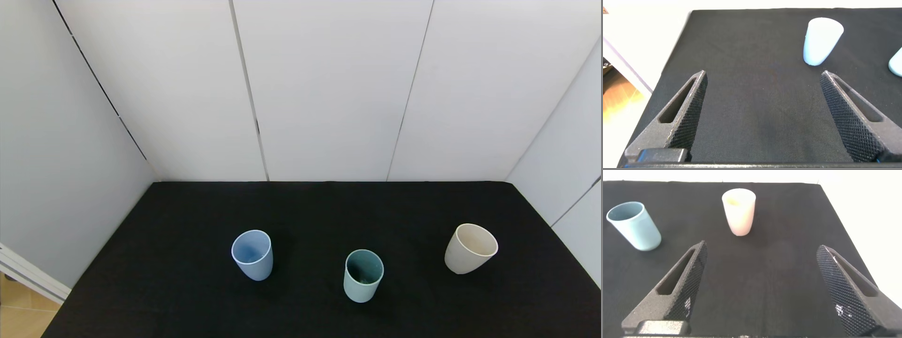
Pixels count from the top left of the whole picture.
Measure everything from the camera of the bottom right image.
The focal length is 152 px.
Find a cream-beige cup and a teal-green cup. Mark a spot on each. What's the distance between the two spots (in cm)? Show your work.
Cream-beige cup: pixel (739, 211), depth ≈ 34.6 cm
Teal-green cup: pixel (635, 225), depth ≈ 32.4 cm
Difference across the image ≈ 22.5 cm
Depth difference = 34.6 − 32.4 = 2.2 cm
Distance = √(difference across the image² + depth difference²) = √(22.5² + 2.2²) = 22.6 cm
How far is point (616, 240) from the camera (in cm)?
40.9
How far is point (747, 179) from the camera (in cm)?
63.3
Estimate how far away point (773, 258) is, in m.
0.37
